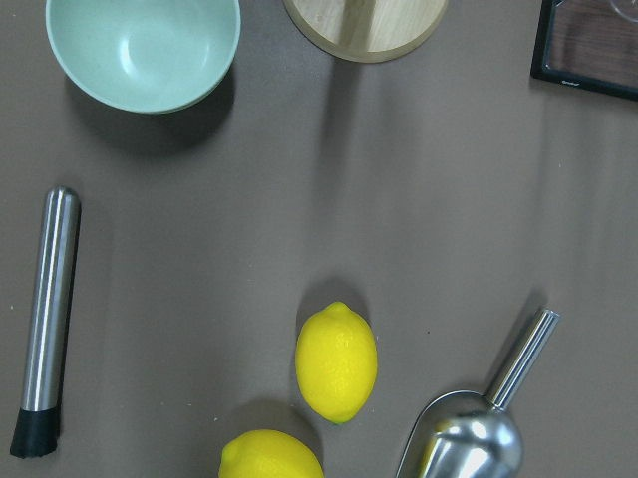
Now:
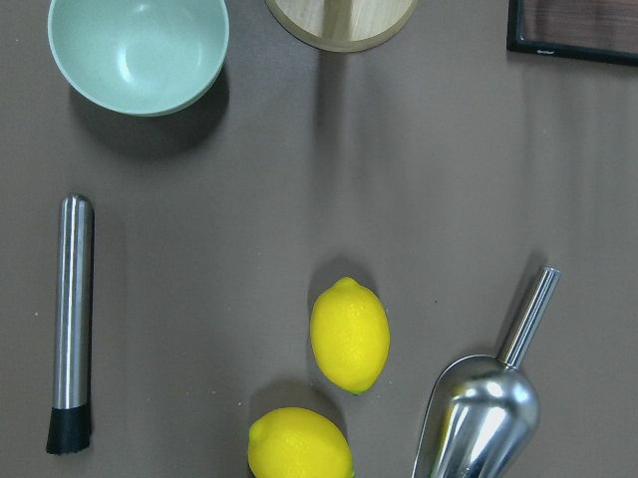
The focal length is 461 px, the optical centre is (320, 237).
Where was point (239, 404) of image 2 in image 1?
[215, 420]
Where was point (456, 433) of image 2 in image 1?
[434, 471]
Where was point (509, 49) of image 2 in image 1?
[533, 76]
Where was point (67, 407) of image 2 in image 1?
[35, 410]
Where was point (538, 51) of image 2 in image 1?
[563, 81]
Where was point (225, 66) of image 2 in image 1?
[233, 65]
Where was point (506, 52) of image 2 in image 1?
[530, 79]
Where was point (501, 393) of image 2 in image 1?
[486, 435]
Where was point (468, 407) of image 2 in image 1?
[450, 445]
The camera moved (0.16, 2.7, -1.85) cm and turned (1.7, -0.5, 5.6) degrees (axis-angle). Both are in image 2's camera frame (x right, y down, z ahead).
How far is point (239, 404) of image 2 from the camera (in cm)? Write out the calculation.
In image 1: (215, 420)
Lens distortion: small
Corrected for the turn = (215, 420) rotated by (-1.7, 0.5, -5.6) degrees = (237, 445)
Parallax in y = 445 - 404 = 41 px
Pixels from centre = 445 - 237 = 208 px
Depth = (focal length * move down - pixels from centre * move ahead) / parallax = (461 * 2.7 - 208 * (-1.85)) / 41 = (1244.7 - (-384.8)) / 41 = 1629.5 / 41 = 39.7 cm
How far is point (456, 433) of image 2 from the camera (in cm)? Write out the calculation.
In image 1: (434, 471)
Lens distortion: small
Corrected for the turn = (434, 471) rotated by (-1.7, 0.5, -5.6) degrees = (463, 476)
Parallax in y = 476 - 433 = 43 px
Pixels from centre = 476 - 237 = 239 px
Depth = (focal length * move down - pixels from centre * move ahead) / parallax = (461 * 2.7 - 239 * (-1.85)) / 43 = (1244.7 - (-442.15)) / 43 = 1686.85 / 43 = 39.2 cm
